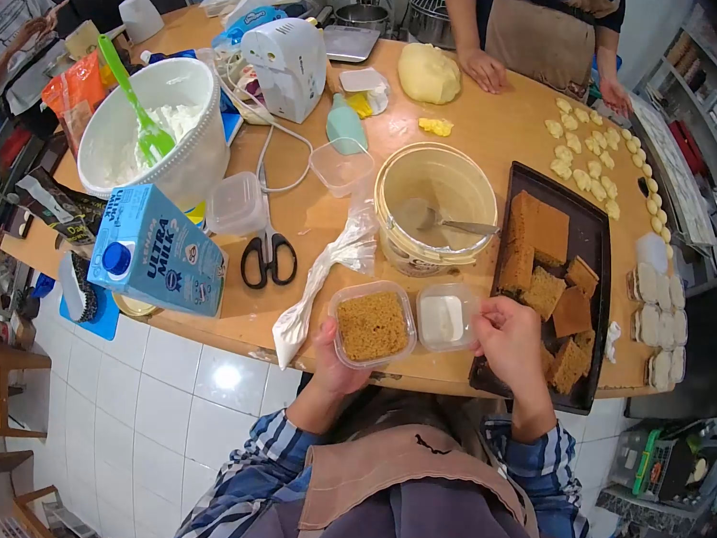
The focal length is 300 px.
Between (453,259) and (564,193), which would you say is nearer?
(453,259)

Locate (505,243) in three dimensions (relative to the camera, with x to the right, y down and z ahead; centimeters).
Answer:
(21.1, -3.7, 38.3)

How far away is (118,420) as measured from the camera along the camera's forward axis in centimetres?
87.6

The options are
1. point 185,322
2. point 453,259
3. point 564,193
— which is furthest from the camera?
point 564,193

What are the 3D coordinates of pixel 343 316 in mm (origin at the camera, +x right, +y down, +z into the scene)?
(-14, 46, 284)

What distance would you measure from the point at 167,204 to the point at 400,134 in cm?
37.7

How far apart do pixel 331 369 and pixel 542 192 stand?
429 mm

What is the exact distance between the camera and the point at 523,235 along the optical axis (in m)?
0.36

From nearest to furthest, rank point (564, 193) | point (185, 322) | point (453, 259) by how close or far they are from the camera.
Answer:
point (453, 259)
point (185, 322)
point (564, 193)

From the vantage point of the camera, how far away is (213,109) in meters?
0.26

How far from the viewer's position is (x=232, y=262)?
388 mm

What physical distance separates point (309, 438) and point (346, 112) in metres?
0.50

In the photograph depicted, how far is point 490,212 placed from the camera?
0.30 metres

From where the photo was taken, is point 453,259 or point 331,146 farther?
point 331,146

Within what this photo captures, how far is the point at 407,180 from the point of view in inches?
14.06

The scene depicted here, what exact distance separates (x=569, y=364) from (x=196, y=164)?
1.827 ft

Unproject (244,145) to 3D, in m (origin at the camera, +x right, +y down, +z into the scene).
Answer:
(-0.190, -0.211, 0.440)

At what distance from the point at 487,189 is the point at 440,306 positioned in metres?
0.15

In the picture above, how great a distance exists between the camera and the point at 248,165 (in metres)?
0.43

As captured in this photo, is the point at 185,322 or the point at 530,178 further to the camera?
the point at 530,178

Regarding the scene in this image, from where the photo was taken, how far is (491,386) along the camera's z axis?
1.125 feet

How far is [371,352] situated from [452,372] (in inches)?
5.41

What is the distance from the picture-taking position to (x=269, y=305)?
367 millimetres
